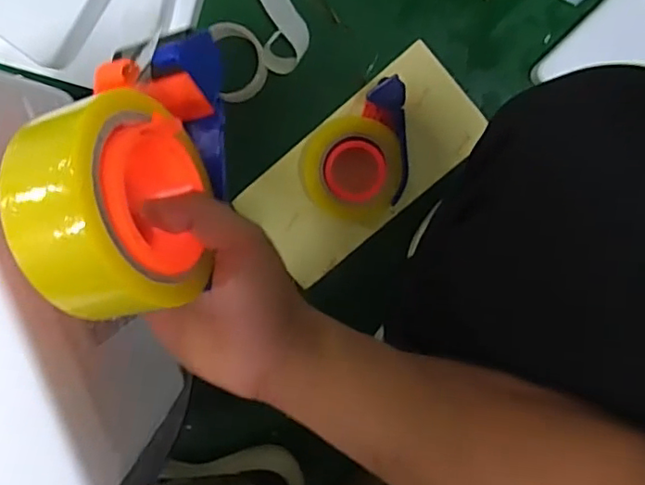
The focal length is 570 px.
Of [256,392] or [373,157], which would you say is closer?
[256,392]

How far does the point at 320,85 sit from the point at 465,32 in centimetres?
18.8

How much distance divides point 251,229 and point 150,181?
0.057 meters

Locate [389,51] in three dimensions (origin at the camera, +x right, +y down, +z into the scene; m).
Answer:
(0.082, -0.236, 0.696)

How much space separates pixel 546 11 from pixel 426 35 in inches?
5.77

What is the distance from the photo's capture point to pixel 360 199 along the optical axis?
692 millimetres

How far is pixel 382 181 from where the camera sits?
0.677m

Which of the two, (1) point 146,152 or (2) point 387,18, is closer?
(1) point 146,152

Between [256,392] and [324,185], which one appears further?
[324,185]

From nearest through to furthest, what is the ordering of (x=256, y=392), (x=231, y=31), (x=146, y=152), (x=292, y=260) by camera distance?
(x=146, y=152) < (x=256, y=392) < (x=231, y=31) < (x=292, y=260)

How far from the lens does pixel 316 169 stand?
68.4 cm

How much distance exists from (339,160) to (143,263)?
44.8 cm

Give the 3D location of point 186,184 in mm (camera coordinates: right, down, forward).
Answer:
(-72, -31, 299)

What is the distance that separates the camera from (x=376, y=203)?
69.4 cm

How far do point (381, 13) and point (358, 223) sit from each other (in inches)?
10.13

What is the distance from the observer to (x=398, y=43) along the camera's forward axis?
0.691 m

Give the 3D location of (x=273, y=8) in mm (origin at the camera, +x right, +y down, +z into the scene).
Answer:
(-57, -274, 656)

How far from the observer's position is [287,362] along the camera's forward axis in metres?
0.299

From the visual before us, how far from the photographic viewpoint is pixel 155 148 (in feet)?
0.933

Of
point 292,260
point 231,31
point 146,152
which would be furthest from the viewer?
point 292,260

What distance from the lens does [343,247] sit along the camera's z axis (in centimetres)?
73.0

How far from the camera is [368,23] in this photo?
689 mm

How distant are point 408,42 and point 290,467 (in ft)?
1.813
